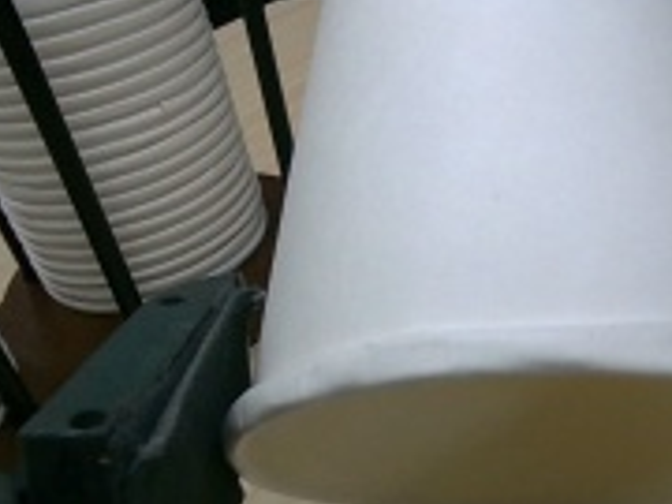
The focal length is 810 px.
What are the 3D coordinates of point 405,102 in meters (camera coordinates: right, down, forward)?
(0.007, -0.015, 0.083)

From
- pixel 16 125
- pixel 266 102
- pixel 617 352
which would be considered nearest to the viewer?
pixel 617 352

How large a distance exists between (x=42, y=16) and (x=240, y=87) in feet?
0.768

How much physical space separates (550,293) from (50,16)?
0.181m

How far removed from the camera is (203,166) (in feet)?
0.797

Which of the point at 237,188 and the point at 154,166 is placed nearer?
the point at 154,166

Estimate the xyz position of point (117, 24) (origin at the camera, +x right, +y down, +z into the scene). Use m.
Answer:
(-0.054, -0.057, 0.214)

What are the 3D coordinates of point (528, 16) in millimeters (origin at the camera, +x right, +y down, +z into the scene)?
(18, -22, 74)

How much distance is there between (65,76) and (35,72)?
0.019 metres

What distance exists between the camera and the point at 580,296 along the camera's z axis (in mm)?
59

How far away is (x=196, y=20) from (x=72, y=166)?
0.188 ft

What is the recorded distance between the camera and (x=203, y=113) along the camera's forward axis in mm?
240

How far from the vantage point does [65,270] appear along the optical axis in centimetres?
24.9

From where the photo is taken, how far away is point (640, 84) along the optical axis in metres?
0.071

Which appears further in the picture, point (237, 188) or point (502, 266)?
point (237, 188)

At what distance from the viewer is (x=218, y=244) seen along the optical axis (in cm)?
25.4

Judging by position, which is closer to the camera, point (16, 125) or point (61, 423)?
point (61, 423)

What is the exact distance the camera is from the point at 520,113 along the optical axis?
0.225 feet

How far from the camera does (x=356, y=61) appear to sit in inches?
3.80

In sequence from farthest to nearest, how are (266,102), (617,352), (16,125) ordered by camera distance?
(266,102), (16,125), (617,352)

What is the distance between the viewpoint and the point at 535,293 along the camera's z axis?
5.9cm

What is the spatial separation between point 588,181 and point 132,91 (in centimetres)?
17.8
